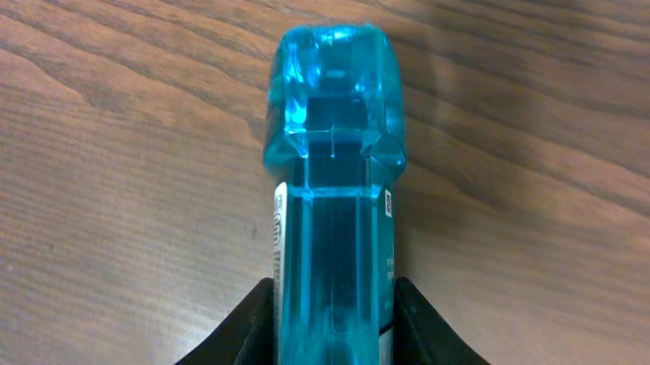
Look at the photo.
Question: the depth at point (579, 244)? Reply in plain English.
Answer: Seen from the camera, point (579, 244) lies at a depth of 13.0cm.

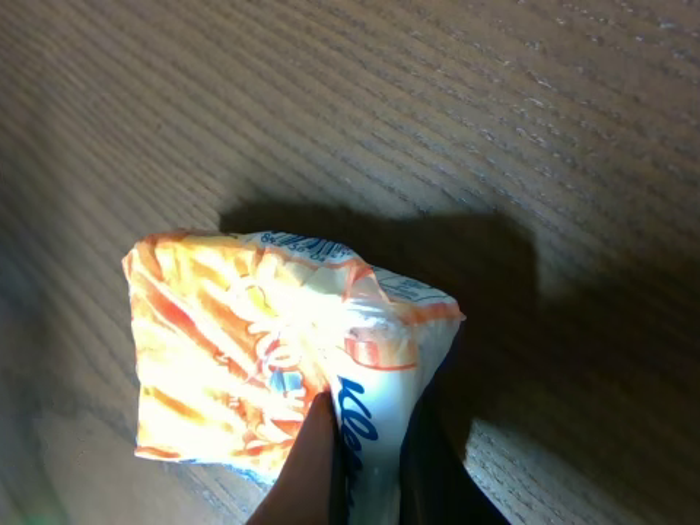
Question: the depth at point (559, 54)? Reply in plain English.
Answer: Seen from the camera, point (559, 54) lies at a depth of 8.6cm.

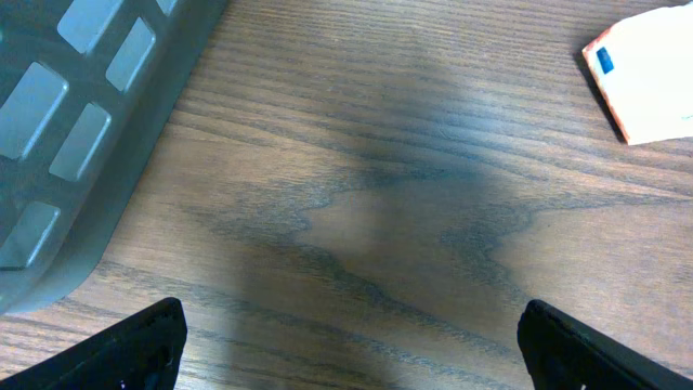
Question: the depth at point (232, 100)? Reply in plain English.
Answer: Seen from the camera, point (232, 100) lies at a depth of 17.4cm.

